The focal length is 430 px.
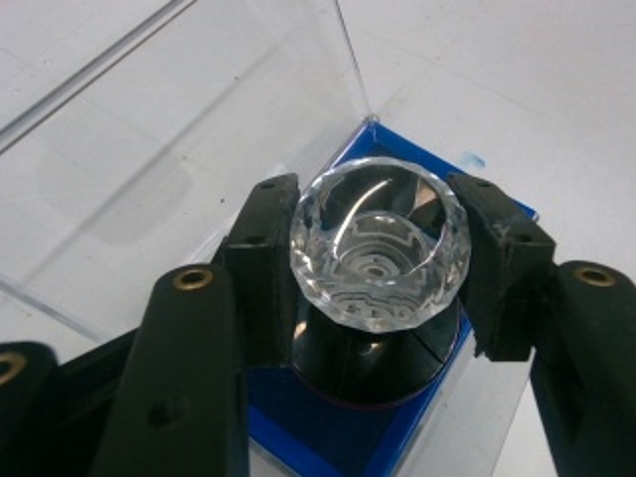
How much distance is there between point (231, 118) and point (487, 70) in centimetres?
13.9

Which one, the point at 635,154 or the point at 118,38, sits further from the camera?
the point at 118,38

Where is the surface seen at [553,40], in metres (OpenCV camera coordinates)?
(0.135, -0.114, 0.236)

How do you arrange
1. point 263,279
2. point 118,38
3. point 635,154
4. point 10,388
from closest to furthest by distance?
1. point 10,388
2. point 263,279
3. point 635,154
4. point 118,38

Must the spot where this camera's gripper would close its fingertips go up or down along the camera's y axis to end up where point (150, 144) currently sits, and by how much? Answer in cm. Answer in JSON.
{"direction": "up", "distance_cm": 4.0}

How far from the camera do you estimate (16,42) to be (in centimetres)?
23.8

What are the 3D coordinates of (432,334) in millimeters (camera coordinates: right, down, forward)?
(29, 24, 105)

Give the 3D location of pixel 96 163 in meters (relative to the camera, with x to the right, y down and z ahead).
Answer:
(-0.101, -0.034, 0.206)

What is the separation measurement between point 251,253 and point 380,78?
17.6cm

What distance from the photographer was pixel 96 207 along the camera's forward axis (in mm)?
196

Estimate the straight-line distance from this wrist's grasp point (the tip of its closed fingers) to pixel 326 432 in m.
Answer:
0.078

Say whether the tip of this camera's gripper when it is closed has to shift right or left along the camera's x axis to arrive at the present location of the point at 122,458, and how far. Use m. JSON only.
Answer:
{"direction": "left", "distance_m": 0.034}

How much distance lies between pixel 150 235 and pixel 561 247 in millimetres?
180

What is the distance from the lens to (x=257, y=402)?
5.79 inches

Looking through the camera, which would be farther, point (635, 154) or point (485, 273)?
point (635, 154)

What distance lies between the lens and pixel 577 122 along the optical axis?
8.34 inches

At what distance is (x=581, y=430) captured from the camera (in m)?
0.062

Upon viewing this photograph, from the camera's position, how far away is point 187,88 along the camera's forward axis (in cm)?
22.4

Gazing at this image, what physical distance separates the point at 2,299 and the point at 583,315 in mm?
203

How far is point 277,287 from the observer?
8.3 cm

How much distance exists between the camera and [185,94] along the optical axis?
0.731 ft

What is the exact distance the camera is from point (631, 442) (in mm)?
48

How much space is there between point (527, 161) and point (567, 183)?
0.83 inches

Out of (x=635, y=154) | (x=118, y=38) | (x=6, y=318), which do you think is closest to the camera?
(x=6, y=318)

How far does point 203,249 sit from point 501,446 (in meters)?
0.140

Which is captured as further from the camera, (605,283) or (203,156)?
(203,156)

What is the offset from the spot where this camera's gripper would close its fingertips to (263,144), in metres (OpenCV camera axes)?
(-0.039, -0.041, 0.102)
